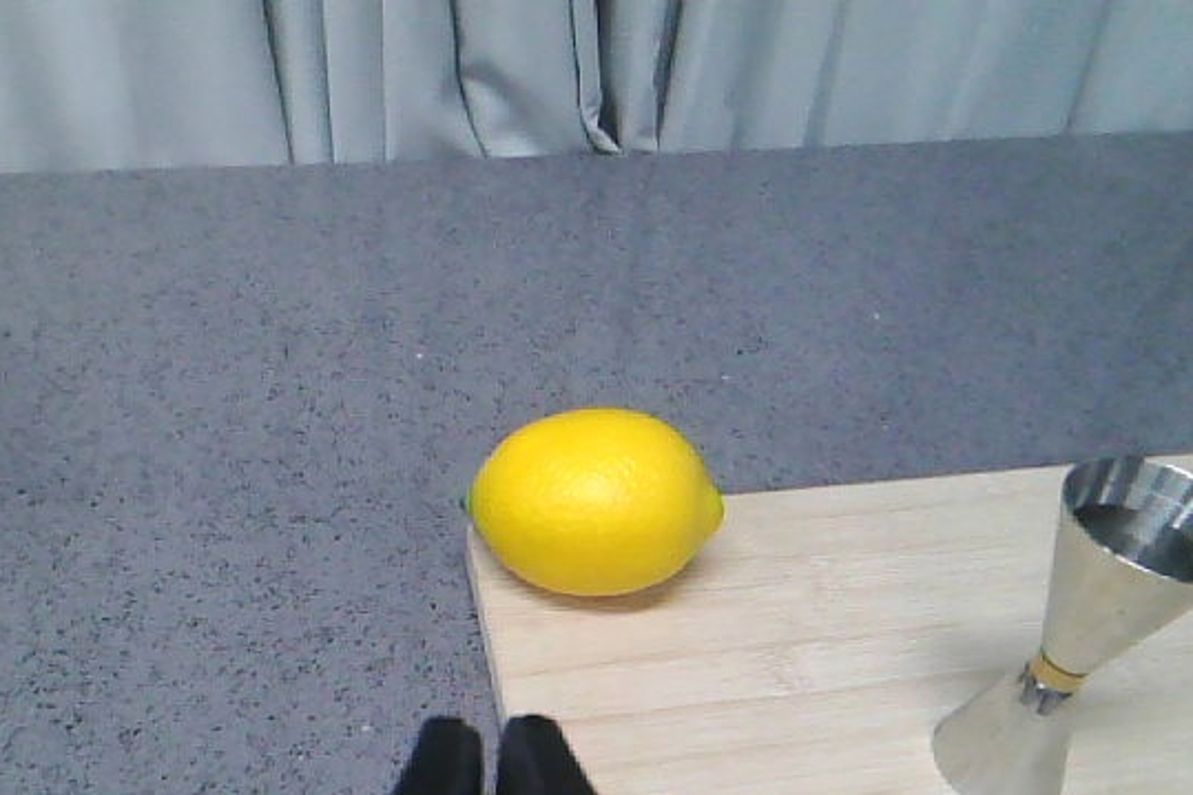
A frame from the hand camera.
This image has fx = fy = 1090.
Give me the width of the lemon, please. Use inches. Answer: Somewhere near 3.0 inches.
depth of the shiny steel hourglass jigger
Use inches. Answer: Depth: 10.9 inches.
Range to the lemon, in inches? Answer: I'd say 14.4 inches.
